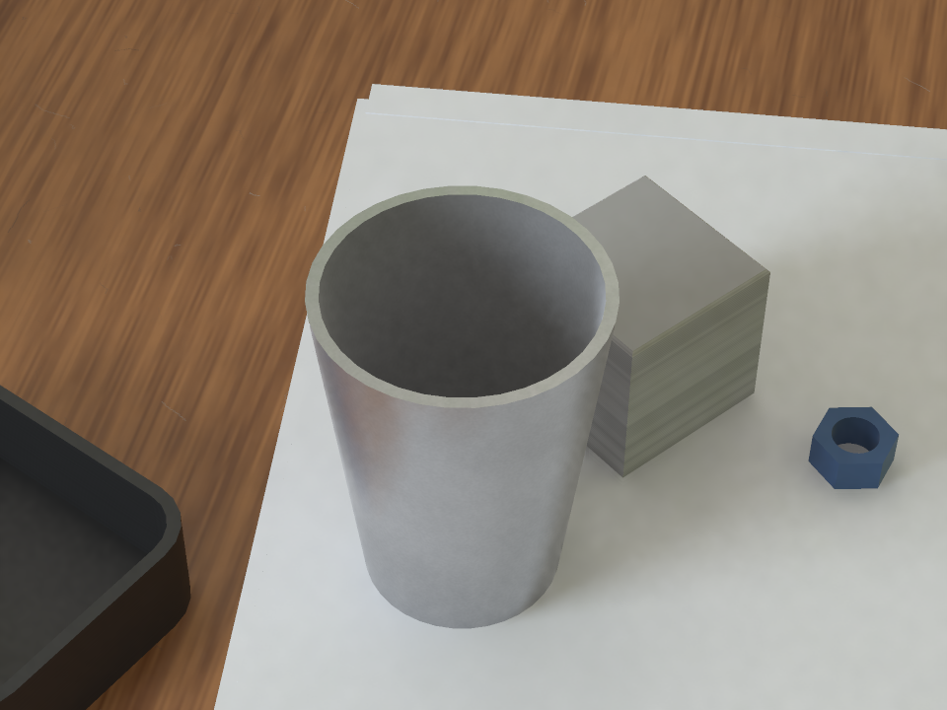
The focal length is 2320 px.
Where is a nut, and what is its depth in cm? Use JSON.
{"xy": [855, 432], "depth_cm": 60.2}
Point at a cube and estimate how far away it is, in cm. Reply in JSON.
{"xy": [671, 324], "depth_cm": 57.0}
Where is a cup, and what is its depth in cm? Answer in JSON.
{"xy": [462, 330], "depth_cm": 56.2}
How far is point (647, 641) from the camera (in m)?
0.562
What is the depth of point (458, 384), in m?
0.573
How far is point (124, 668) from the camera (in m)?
1.040
